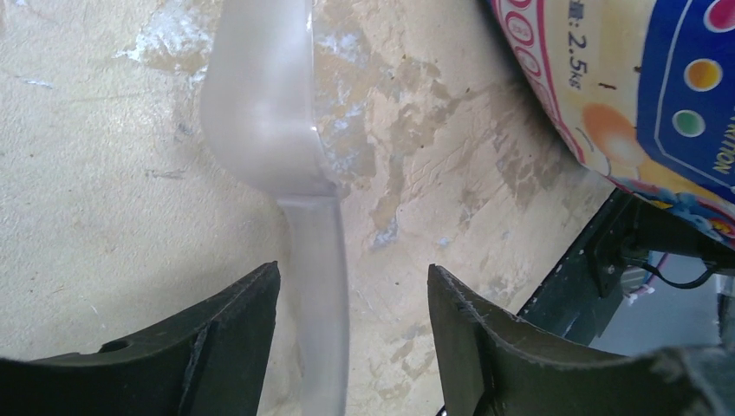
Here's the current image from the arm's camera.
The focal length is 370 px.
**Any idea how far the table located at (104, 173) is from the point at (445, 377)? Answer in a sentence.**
The table located at (104, 173) and the point at (445, 377) are 136 millimeters apart.

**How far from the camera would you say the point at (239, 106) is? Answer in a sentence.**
The point at (239, 106) appears at a camera distance of 157 millimeters.

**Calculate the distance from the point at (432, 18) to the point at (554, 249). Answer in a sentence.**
The point at (554, 249) lies at a distance from the point at (432, 18) of about 227 millimeters.

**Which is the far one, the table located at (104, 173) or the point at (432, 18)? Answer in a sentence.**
Between the table located at (104, 173) and the point at (432, 18), the object deeper in the scene is the point at (432, 18).

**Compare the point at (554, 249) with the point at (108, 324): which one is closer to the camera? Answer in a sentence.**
When the point at (554, 249) and the point at (108, 324) are compared by distance to the camera, the closer is the point at (108, 324).

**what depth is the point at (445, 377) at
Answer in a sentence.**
From the viewpoint of this photo, the point at (445, 377) is 115 millimeters away.

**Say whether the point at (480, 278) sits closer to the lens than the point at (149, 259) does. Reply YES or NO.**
NO

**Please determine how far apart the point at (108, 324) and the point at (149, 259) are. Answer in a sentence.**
A straight line from the point at (108, 324) to the point at (149, 259) would be 27 millimeters long.

